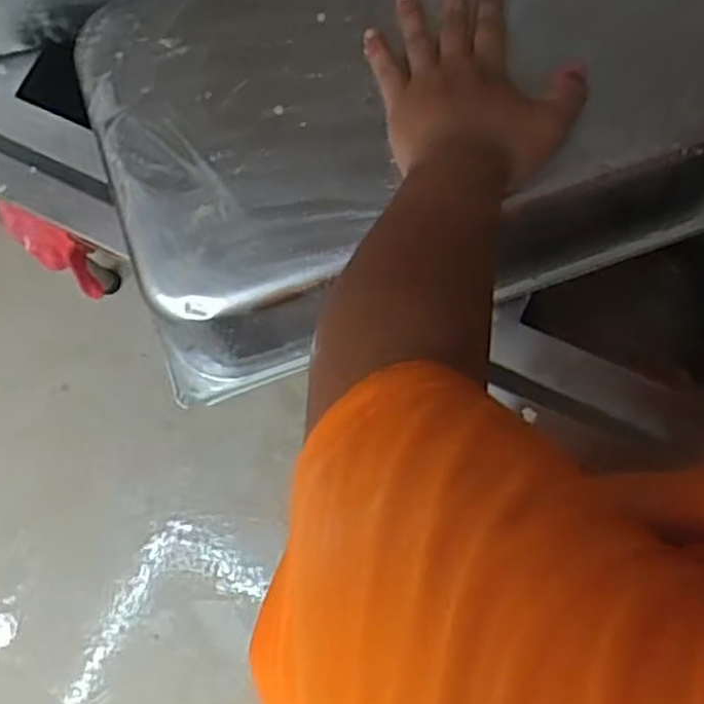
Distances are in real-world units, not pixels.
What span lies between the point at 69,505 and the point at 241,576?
38.4 centimetres

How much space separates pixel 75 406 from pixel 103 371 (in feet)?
0.294

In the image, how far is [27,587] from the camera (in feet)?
4.876

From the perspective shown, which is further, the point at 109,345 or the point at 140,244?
the point at 109,345

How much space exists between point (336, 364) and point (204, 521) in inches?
44.52

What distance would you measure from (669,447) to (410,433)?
1.564ft

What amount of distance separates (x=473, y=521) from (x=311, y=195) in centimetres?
37.3

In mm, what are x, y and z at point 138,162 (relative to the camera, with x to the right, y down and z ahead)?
(-154, -136, 545)

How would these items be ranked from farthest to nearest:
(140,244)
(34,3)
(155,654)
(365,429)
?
(155,654) → (34,3) → (140,244) → (365,429)

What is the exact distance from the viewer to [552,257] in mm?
648

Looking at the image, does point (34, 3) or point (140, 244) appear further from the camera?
point (34, 3)

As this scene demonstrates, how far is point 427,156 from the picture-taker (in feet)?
1.589

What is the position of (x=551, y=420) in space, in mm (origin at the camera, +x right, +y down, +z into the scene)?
(165, 56, 648)

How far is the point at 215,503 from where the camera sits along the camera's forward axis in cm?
151.9

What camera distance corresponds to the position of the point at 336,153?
21.40 inches

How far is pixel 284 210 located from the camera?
0.530 meters

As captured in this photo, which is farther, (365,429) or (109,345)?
(109,345)

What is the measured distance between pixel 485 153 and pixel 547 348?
0.789 feet

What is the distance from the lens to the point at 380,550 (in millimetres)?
203

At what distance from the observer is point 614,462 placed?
64.9 cm

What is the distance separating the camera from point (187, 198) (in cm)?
53.8

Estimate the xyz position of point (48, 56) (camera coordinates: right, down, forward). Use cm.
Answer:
(-29.9, -29.2, 73.9)

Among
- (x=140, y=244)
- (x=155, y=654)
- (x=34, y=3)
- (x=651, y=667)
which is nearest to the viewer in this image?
(x=651, y=667)
